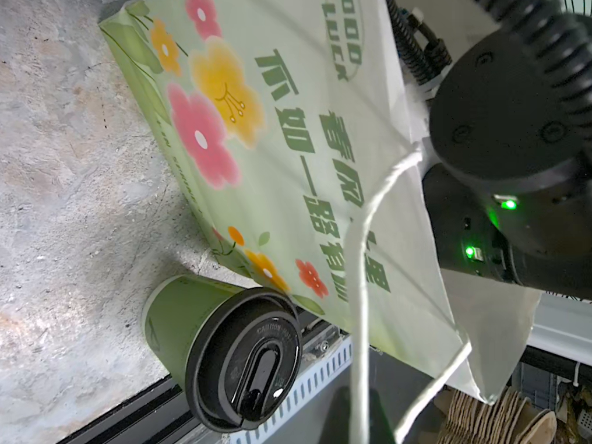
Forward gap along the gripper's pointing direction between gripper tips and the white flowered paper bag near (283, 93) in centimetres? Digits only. 9.1
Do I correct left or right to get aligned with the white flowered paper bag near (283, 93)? left
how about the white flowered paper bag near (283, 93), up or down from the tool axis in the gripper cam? up
